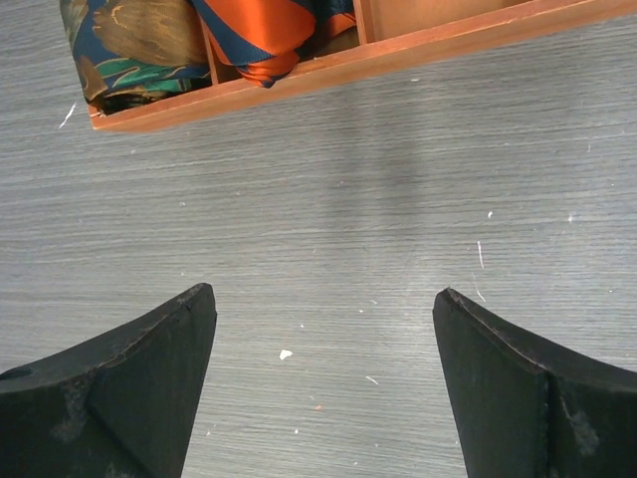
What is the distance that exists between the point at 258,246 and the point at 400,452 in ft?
0.583

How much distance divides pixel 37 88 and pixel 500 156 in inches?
13.17

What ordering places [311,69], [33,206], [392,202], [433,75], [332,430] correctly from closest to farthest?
[311,69], [433,75], [392,202], [332,430], [33,206]

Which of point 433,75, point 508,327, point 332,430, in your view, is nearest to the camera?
point 508,327

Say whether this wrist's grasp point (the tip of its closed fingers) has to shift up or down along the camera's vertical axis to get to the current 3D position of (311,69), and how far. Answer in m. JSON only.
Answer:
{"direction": "up", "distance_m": 0.106}

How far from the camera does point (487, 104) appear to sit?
24.2 cm

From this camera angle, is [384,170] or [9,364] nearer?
[384,170]

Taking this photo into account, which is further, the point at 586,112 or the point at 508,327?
the point at 586,112

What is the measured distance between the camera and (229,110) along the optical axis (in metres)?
0.282

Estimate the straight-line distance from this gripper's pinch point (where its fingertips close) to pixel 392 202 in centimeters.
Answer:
13.4

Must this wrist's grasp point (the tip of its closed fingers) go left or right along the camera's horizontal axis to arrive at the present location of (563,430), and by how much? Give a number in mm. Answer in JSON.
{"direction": "right", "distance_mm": 37}

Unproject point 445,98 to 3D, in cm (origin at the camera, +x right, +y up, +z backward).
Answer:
(7.4, 8.2, -24.8)

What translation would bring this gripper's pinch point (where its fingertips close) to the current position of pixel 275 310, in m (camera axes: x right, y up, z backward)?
(-0.032, -0.031, -0.158)

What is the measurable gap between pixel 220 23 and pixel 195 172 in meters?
0.128

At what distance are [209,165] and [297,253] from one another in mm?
86

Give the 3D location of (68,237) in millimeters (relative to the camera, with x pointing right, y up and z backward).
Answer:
(-201, 1, -350)

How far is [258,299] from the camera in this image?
0.310 m

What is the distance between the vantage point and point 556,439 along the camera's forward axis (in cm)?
6.8

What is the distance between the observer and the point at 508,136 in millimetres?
242

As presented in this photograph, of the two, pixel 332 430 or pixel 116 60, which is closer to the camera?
pixel 116 60

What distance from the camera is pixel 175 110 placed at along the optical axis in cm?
25.1

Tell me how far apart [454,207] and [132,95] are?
0.200 m

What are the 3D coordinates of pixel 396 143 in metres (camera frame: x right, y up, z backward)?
(0.048, 0.058, -0.261)

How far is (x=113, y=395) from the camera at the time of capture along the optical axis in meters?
0.081

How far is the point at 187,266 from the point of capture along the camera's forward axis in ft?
1.056

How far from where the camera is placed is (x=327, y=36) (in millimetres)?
225

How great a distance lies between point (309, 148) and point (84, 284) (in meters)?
0.222
